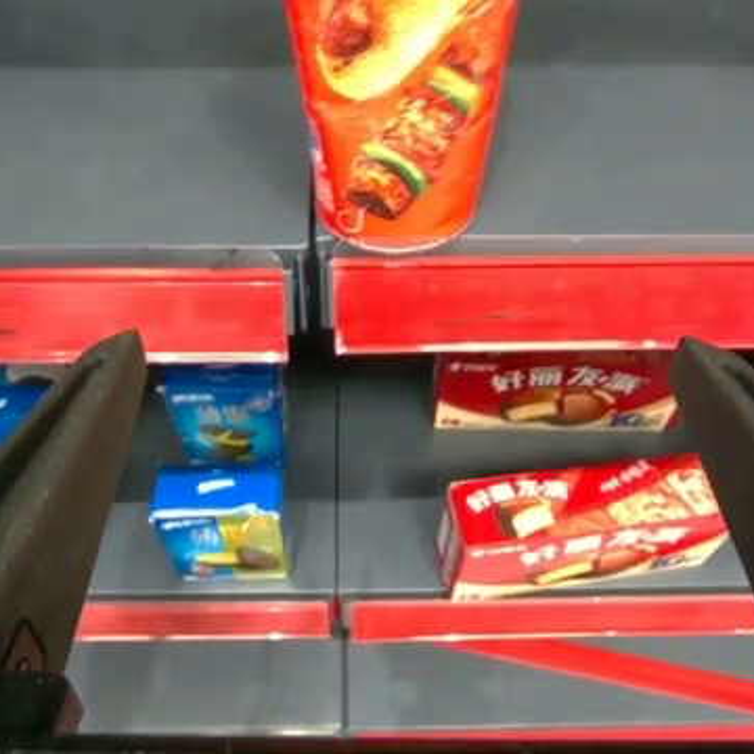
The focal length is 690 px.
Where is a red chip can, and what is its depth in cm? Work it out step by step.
Position in the image: (398, 116)
Endpoints: (311, 126), (495, 126)
Size in pixels = 495 - 311 = 184 px
True size ~ 6.6 cm
Distance = focal length * true size / size in pixels = 690 * 6.6 / 184 = 24.8 cm
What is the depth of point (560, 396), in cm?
63.8
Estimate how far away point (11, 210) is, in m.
0.288
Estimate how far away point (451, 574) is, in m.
0.559
